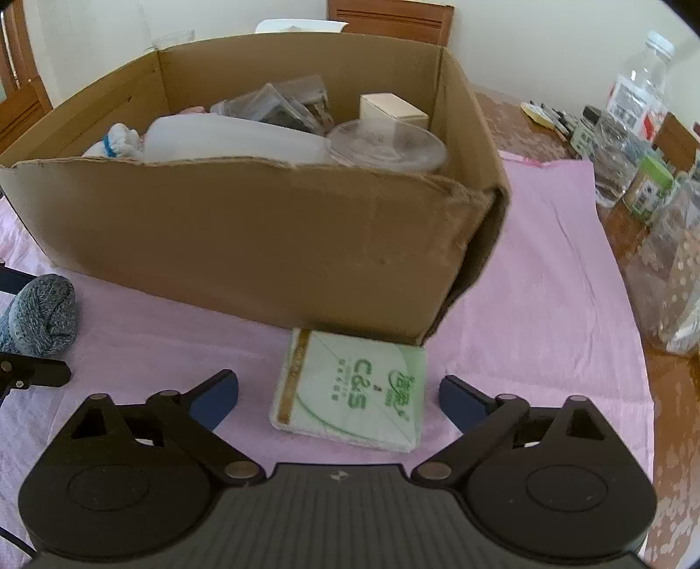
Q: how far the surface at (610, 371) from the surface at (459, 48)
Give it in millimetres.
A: Looks like 1067 mm.
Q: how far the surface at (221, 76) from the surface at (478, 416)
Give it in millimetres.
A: Looks like 338 mm.
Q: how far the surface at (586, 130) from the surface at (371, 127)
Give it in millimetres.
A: Looks like 378 mm.
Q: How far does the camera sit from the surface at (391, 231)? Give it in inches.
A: Looks like 3.7 in.
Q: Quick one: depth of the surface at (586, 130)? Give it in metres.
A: The depth is 0.287 m.
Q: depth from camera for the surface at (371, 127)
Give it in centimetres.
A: Estimated at 12.4 cm.
